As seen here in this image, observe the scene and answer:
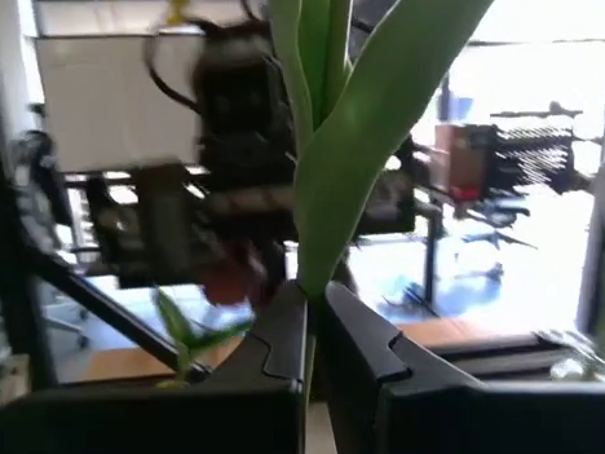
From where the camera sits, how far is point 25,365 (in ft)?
1.500

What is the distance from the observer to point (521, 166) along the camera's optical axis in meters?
2.184

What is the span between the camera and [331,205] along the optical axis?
0.092m

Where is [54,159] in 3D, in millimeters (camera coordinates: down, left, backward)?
(-380, 1399, -2282)

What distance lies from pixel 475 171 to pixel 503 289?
108.1cm

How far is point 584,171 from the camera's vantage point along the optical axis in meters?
2.236

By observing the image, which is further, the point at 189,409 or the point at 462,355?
the point at 462,355

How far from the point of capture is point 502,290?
9.378 ft

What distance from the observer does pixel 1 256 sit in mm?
427

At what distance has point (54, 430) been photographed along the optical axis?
3.4 cm

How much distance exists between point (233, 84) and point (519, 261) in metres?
3.582

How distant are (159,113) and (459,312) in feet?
7.748

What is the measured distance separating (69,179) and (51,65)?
758 mm

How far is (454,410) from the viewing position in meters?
0.042

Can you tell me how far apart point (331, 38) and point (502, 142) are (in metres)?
2.315

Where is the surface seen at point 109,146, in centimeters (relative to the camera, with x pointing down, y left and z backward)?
(-55.9, 134.8, -284.4)

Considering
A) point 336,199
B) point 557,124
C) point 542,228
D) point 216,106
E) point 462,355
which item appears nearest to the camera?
point 336,199

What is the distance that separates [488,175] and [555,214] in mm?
1447

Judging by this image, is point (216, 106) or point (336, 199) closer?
point (336, 199)

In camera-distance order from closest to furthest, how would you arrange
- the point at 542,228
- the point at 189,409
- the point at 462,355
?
the point at 189,409, the point at 462,355, the point at 542,228

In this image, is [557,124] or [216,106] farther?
[557,124]

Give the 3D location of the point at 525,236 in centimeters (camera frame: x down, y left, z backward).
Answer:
(7.1, -175.2, -338.8)

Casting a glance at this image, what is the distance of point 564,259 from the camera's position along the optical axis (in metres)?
3.230
